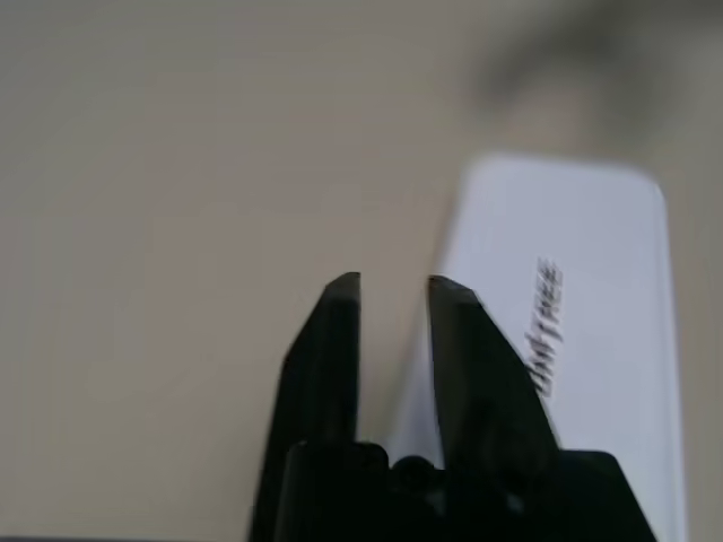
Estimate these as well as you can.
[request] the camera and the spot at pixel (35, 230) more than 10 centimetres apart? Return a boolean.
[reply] True
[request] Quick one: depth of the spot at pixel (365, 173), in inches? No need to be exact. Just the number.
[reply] 10
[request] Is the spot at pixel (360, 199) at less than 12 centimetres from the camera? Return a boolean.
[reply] False
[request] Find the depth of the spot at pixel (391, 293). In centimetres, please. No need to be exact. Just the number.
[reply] 20
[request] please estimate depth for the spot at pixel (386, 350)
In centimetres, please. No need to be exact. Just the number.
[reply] 18
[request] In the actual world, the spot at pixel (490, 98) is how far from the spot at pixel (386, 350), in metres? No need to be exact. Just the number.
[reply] 0.18
